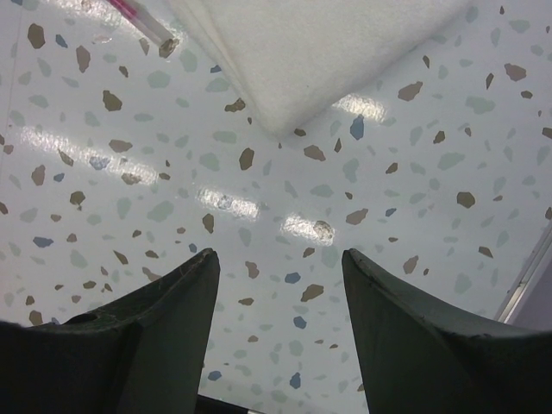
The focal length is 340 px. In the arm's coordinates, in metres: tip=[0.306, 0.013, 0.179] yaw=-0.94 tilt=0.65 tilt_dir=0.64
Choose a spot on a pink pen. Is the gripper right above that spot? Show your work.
Pink pen: at (136, 15)
Where the gripper would land: (282, 189)
Gap right in the picture ≈ -0.121 m
Gap up in the picture ≈ 0.146 m
Picture right, in the arm's axes = (cos(yaw), sin(yaw)) = (cos(-0.94), sin(-0.94)) = (0.590, -0.808)
Picture up, in the arm's axes = (-sin(yaw), cos(yaw)) = (0.808, 0.590)
Move = gap right × picture right + gap up × picture up = -0.121 × (0.590, -0.808) + 0.146 × (0.808, 0.590) = (0.047, 0.184) m
Target = tip + move = (0.306, 0.013) + (0.047, 0.184) = (0.353, 0.197) m
Length of the move = √(0.047² + 0.184²) = 0.190 m
Lined up (within 0.02 m)? 0.190 ≥ 0.02, so no
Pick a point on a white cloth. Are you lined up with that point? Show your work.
White cloth: at (291, 55)
Where the gripper would land: (282, 189)
Gap right in the picture ≈ 0.007 m
Gap up in the picture ≈ 0.108 m
Picture right, in the arm's axes = (cos(yaw), sin(yaw)) = (cos(-0.94), sin(-0.94)) = (0.590, -0.808)
Picture up, in the arm's axes = (-sin(yaw), cos(yaw)) = (0.808, 0.590)
Move = gap right × picture right + gap up × picture up = 0.007 × (0.590, -0.808) + 0.108 × (0.808, 0.590) = (0.091, 0.058) m
Target = tip + move = (0.306, 0.013) + (0.091, 0.058) = (0.397, 0.071) m
Length of the move = √(0.091² + 0.058²) = 0.108 m
Lined up (within 0.02 m)? 0.108 ≥ 0.02, so no
